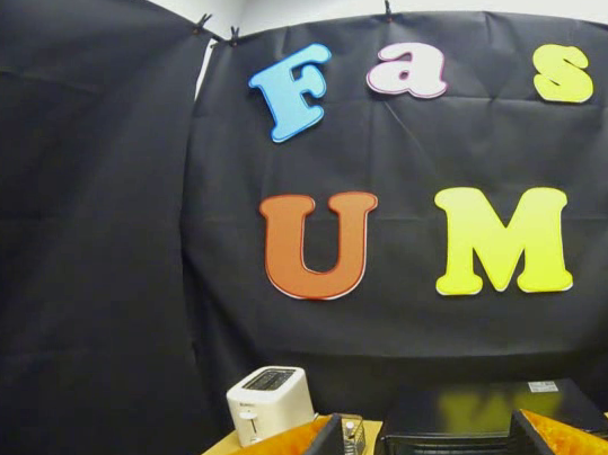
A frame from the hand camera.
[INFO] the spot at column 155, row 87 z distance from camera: 98.1 cm
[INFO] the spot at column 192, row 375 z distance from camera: 94.7 cm
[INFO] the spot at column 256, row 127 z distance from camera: 109.9 cm
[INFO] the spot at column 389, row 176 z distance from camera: 91.3 cm
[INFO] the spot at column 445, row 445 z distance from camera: 36.5 cm
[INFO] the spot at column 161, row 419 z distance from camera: 82.7 cm
